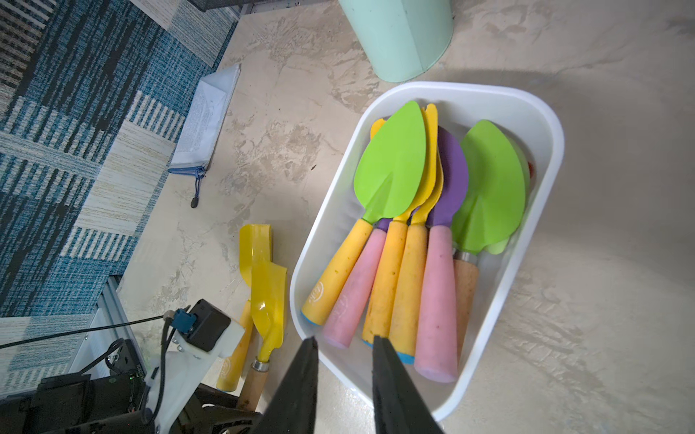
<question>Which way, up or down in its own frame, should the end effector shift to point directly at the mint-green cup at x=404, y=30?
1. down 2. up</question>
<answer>2</answer>
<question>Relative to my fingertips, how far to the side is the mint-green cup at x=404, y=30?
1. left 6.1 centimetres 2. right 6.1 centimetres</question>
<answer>2</answer>
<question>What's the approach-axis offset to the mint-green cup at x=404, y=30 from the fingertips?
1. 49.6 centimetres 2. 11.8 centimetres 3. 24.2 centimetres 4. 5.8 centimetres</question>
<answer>3</answer>
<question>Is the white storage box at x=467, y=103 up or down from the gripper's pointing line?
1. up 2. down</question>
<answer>1</answer>
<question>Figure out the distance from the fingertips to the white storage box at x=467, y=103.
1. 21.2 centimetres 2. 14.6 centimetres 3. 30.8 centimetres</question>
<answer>1</answer>
